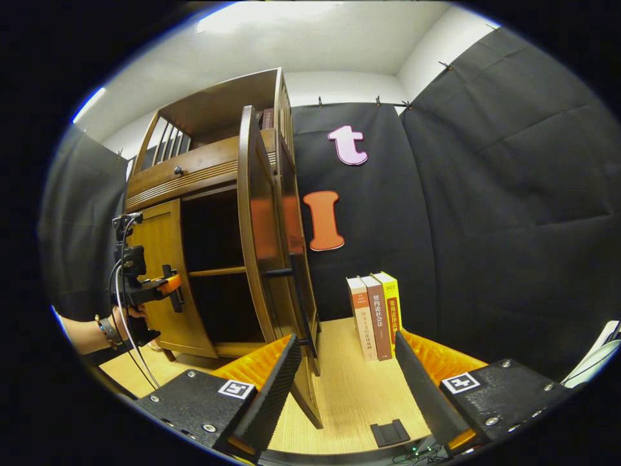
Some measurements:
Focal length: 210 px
Estimate the distance from the camera to the spot at (414, 138). Tell me briefly. About 101.9 centimeters.
Give the depth of the spot at (474, 331) relative to the camera. Tell me briefly. 65.8 centimeters from the camera.
What distance is the spot at (389, 277) from the camera at? Tell me briefly. I'd say 55.8 centimeters.
